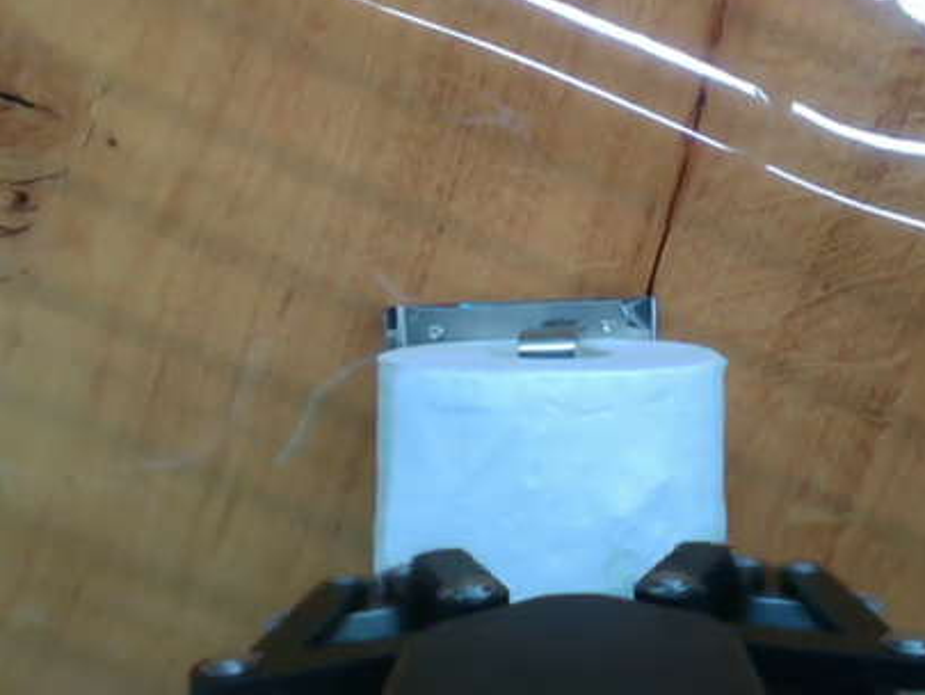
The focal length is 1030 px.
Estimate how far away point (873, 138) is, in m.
0.402
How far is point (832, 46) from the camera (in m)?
0.401
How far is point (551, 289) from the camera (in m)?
0.394
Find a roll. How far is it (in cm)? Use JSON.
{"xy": [549, 453], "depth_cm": 27.4}
